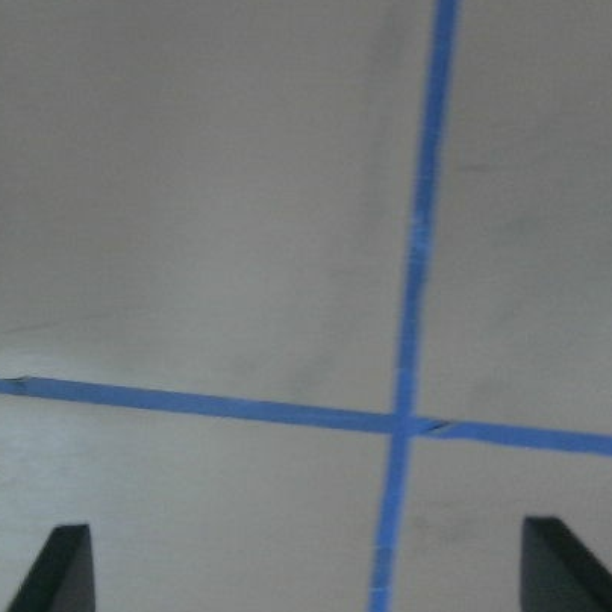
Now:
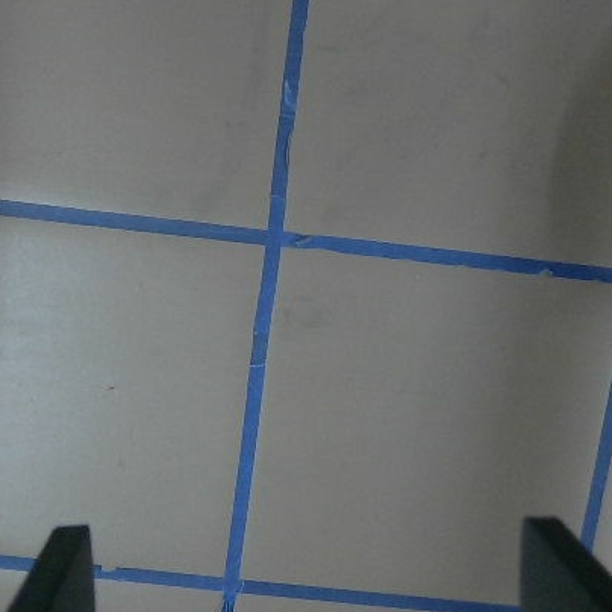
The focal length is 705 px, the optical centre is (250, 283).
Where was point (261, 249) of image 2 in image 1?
[383, 439]
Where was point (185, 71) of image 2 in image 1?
[276, 203]
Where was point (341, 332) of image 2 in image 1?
[494, 547]
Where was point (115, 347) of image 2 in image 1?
[187, 564]
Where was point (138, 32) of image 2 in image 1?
[210, 151]
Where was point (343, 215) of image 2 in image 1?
[499, 394]
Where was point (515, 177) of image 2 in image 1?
out of view
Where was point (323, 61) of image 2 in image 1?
[473, 183]
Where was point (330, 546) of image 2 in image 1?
out of view
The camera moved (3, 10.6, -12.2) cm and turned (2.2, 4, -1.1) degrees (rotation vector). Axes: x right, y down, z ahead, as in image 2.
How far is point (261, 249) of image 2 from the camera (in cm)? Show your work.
Same point in image 1: (383, 439)
Lens distortion: small
Corrected for the turn = (383, 439) rotated by (-2.2, -4, 1.1) degrees = (330, 468)
Parallax in y = 468 - 249 = 219 px
Pixels from centre = 468 - 283 = 185 px
Depth = (focal length * move down - pixels from centre * move ahead) / parallax = (705 * 10.6 - 185 * (-12.2)) / 219 = (7473 - (-2257)) / 219 = 9730 / 219 = 44.4 cm
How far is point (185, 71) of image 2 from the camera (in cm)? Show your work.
Same point in image 1: (276, 203)
Lens distortion: small
Corrected for the turn = (276, 203) rotated by (-2.2, -4, 1.1) degrees = (228, 230)
Parallax in y = 230 - 71 = 159 px
Pixels from centre = 230 - 283 = -53 px
Depth = (focal length * move down - pixels from centre * move ahead) / parallax = (705 * 10.6 - (-53) * (-12.2)) / 159 = (7473 - 646.6) / 159 = 6826.4 / 159 = 42.9 cm
